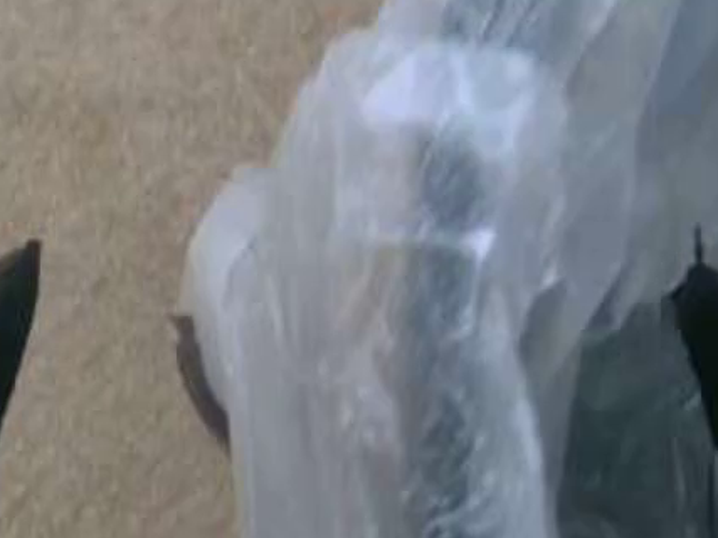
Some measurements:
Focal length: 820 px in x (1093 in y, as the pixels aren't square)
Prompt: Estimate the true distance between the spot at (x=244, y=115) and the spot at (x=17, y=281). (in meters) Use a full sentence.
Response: The actual distance between the spot at (x=244, y=115) and the spot at (x=17, y=281) is close to 0.262 m.

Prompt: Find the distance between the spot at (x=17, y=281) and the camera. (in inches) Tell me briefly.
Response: The spot at (x=17, y=281) sits 4.3 in from the camera.

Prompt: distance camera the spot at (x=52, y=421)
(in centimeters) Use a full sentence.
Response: Measured from the camera, the spot at (x=52, y=421) is 33.4 cm away.

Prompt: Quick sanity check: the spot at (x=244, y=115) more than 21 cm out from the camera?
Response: Yes

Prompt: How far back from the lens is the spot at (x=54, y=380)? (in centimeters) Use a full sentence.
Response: The z-distance from the camera to the spot at (x=54, y=380) is 33.7 cm.

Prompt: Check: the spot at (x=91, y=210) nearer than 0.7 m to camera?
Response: Yes

